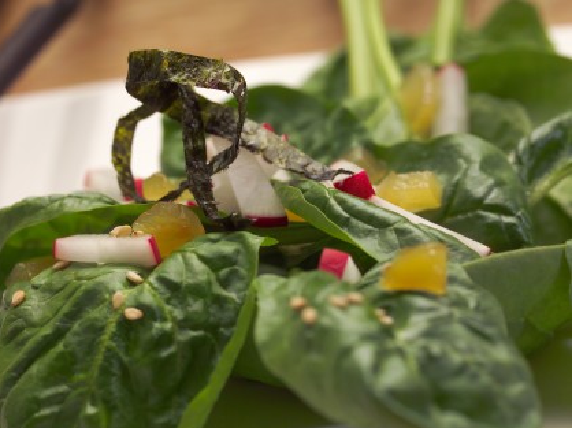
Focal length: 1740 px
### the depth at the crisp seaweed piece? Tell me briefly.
I'd estimate 13 inches.

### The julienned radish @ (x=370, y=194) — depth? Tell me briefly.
The depth is 13 inches.

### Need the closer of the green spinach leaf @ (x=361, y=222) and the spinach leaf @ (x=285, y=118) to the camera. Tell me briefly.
The green spinach leaf, it seems.

